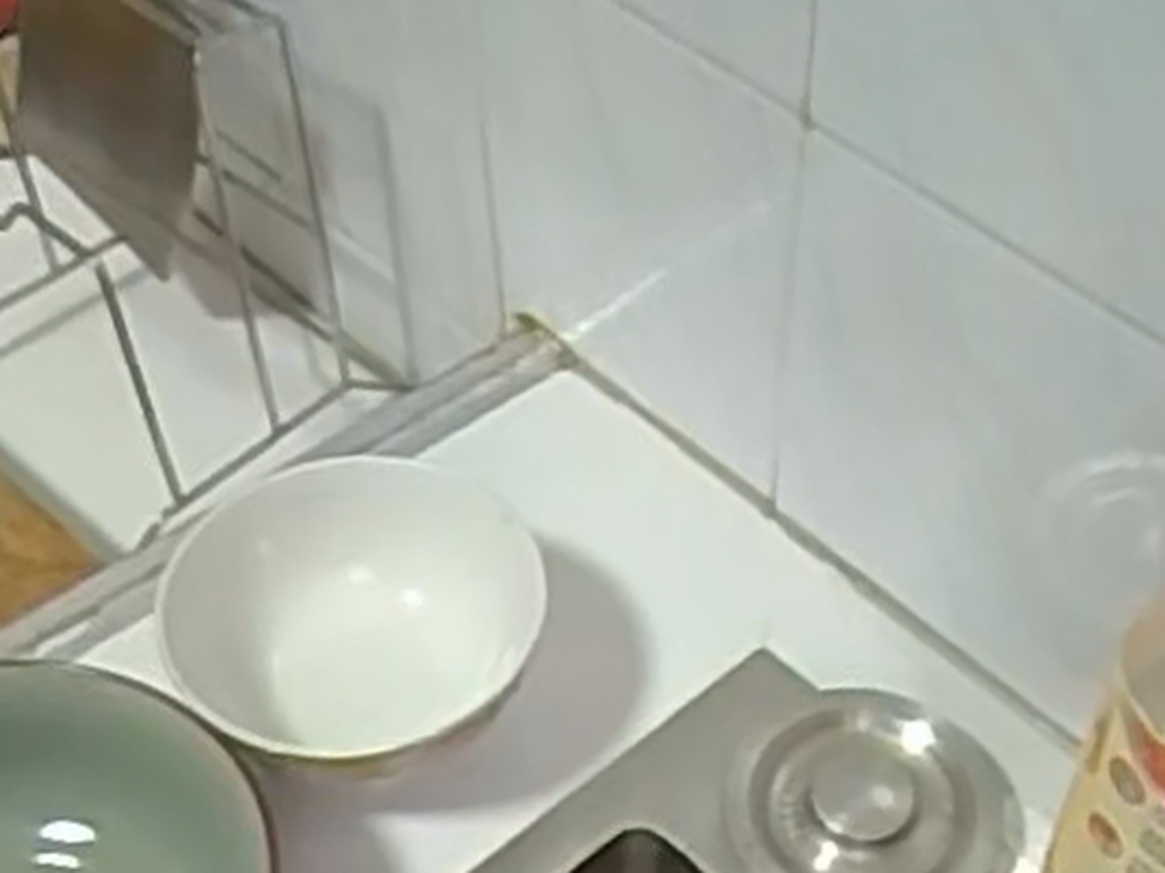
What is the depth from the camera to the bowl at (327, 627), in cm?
53.0
